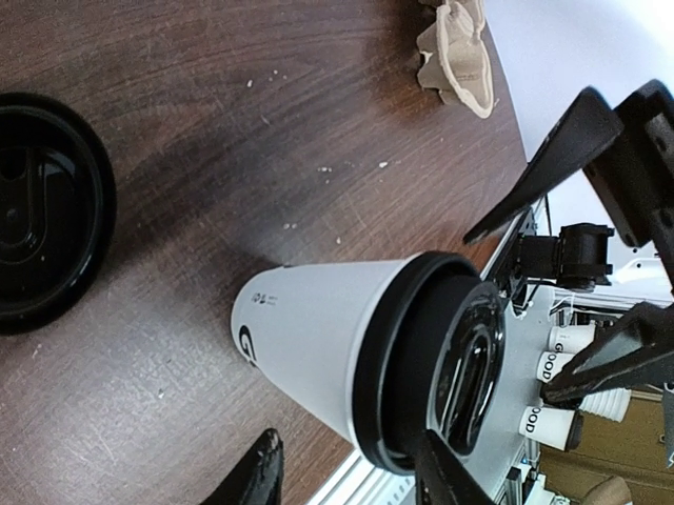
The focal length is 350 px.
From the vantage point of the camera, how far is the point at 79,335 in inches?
5.21

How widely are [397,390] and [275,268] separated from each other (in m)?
0.129

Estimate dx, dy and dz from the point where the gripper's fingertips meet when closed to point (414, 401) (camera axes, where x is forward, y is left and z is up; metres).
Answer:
(0.005, -0.019, 0.012)

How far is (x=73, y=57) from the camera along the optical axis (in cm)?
11.6

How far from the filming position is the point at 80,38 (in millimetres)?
116

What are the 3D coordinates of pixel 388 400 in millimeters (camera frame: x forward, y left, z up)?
(101, -12, -41)

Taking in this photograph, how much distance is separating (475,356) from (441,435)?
0.034 metres

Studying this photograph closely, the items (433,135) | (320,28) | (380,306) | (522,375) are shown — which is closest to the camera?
(380,306)

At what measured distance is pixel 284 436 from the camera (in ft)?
0.718

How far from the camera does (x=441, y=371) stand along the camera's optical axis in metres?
0.100

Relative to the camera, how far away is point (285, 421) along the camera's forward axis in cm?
22.0

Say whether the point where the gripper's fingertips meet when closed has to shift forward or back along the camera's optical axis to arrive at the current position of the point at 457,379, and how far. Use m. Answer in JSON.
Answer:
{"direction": "forward", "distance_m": 0.017}

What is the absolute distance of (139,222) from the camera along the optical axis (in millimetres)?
152

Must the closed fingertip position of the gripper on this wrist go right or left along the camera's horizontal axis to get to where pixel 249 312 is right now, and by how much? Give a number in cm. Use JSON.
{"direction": "left", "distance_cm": 5.0}

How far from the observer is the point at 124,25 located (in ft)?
0.428

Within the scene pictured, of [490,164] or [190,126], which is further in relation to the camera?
[490,164]

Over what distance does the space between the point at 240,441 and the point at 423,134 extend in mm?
294

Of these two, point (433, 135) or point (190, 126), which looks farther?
point (433, 135)

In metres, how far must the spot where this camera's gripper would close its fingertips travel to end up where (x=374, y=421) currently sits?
0.011

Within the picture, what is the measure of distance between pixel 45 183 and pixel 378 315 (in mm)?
141

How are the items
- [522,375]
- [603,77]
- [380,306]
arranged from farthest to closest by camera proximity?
1. [522,375]
2. [603,77]
3. [380,306]

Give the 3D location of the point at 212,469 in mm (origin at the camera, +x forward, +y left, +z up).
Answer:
(181, 82, -126)

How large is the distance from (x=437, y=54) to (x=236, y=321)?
0.277 m

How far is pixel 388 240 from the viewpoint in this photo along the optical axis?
28.1 centimetres

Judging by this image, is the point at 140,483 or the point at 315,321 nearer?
the point at 315,321

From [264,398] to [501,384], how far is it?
0.416 m

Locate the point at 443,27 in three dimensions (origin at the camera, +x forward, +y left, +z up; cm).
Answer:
(25.7, -8.5, 20.7)
